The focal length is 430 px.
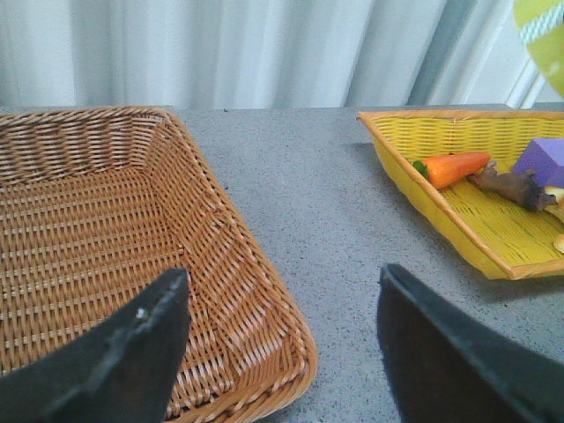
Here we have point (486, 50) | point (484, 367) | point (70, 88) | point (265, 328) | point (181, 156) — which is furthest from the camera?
point (486, 50)

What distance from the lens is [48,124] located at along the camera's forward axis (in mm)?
404

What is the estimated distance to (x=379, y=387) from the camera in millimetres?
327

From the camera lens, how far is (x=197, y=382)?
0.929ft

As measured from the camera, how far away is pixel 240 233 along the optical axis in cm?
33.1

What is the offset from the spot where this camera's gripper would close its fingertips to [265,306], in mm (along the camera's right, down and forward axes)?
(-11, 43, 179)

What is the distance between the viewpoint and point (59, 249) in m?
0.35

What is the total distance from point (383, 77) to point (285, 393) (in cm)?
64.3

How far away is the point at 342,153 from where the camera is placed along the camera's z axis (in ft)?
1.94

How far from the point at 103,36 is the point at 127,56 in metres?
0.04

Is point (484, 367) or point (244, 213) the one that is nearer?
point (484, 367)

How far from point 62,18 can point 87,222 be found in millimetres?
270

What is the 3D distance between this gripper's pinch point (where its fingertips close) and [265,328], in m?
0.18

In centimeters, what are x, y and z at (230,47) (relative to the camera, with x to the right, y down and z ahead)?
(-7.5, -21.2, 62.8)

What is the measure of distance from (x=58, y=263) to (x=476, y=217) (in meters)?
0.44

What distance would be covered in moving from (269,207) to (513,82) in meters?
0.67

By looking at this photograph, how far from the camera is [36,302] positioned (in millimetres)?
312

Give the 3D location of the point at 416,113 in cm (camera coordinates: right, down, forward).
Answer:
(17.9, -10.8, 58.2)

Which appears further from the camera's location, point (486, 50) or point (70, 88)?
point (486, 50)

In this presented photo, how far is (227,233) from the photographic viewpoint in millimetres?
340

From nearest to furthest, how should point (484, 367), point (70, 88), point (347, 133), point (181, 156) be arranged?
point (484, 367), point (181, 156), point (70, 88), point (347, 133)

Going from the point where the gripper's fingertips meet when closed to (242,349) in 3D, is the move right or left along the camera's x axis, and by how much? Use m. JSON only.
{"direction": "left", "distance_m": 0.027}

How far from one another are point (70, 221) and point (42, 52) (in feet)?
0.88

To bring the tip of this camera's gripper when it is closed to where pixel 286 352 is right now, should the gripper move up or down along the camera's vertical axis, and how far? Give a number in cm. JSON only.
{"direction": "down", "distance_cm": 6.5}

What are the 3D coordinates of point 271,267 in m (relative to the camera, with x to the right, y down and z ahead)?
(-0.008, 0.053, 0.312)

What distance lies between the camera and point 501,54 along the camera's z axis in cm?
81.4

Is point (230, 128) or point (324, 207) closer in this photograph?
point (324, 207)
